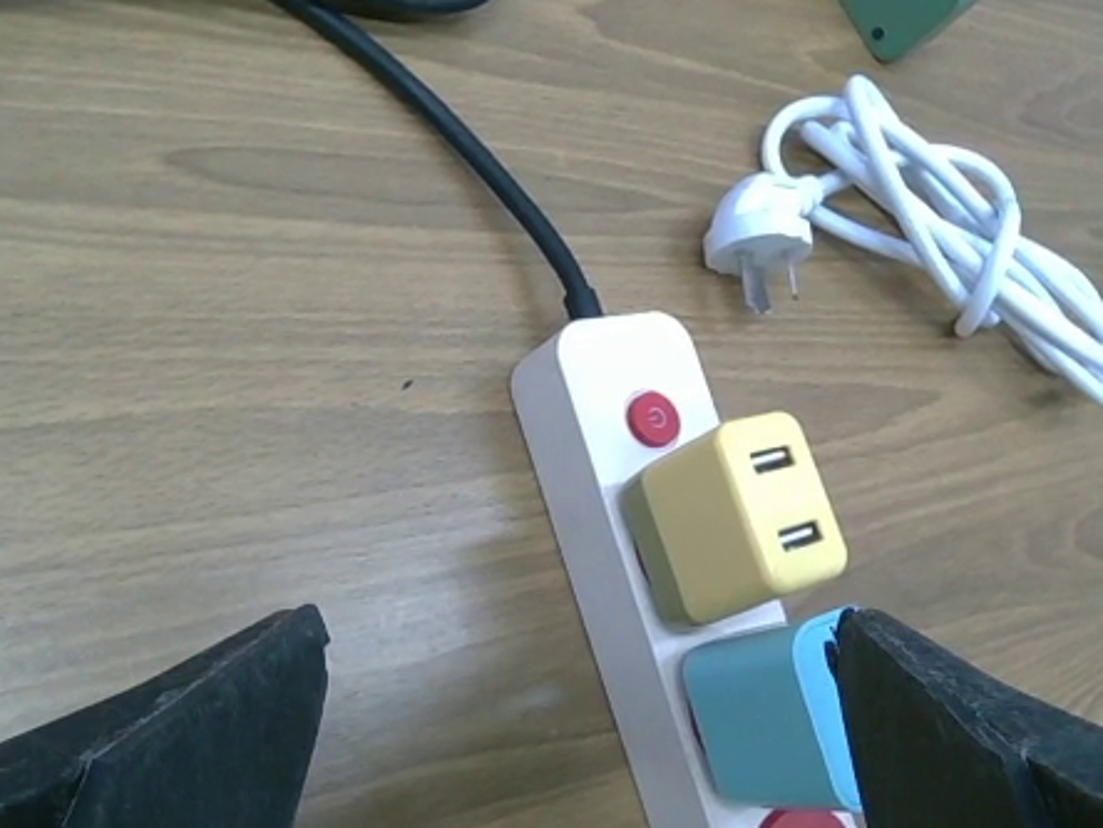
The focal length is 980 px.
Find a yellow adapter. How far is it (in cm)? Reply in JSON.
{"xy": [729, 518], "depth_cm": 21.2}
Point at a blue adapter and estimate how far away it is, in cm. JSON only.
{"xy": [763, 692], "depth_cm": 21.5}
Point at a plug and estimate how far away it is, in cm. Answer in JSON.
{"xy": [756, 234], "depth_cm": 30.2}
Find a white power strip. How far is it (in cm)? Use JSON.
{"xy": [580, 394], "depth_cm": 25.2}
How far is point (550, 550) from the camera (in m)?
0.269
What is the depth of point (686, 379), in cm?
27.1
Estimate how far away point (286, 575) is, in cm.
23.2
